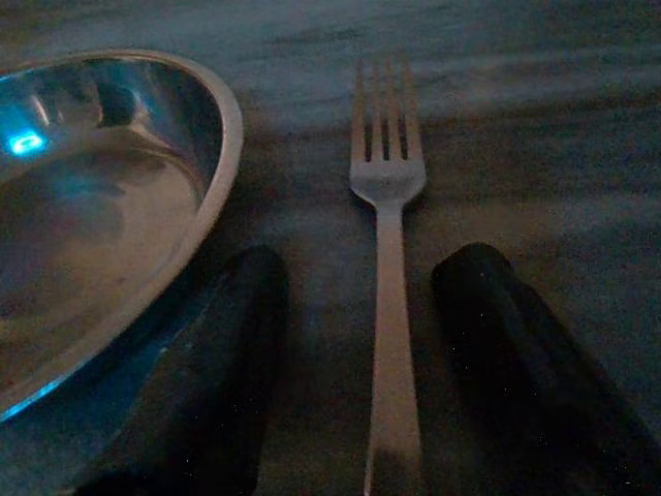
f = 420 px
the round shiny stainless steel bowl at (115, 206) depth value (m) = 0.14
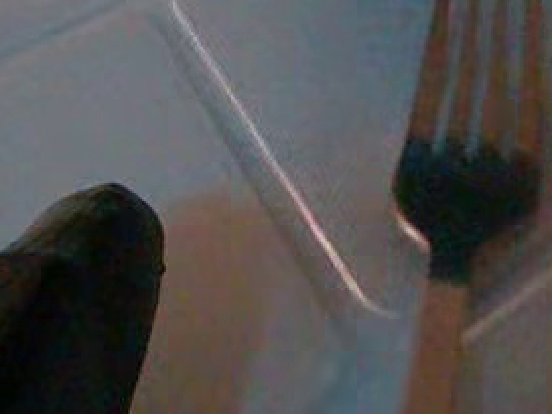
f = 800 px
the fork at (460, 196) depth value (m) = 0.12
